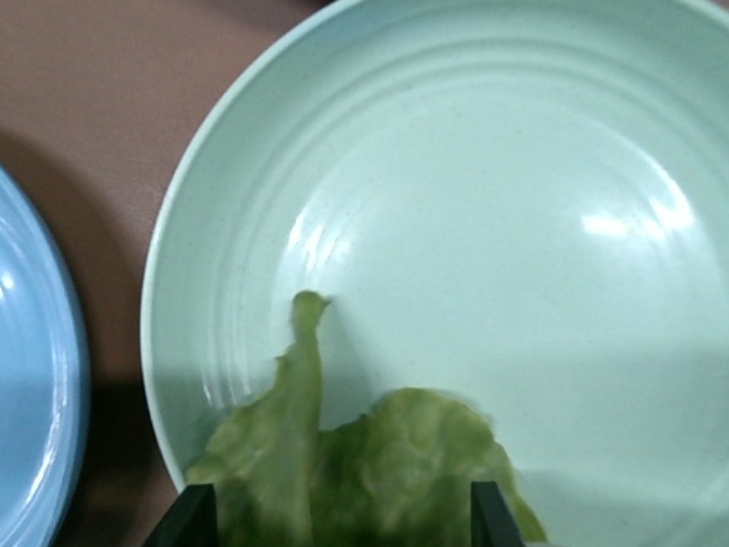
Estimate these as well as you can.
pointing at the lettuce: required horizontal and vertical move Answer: 0.1 cm right and 0.1 cm down
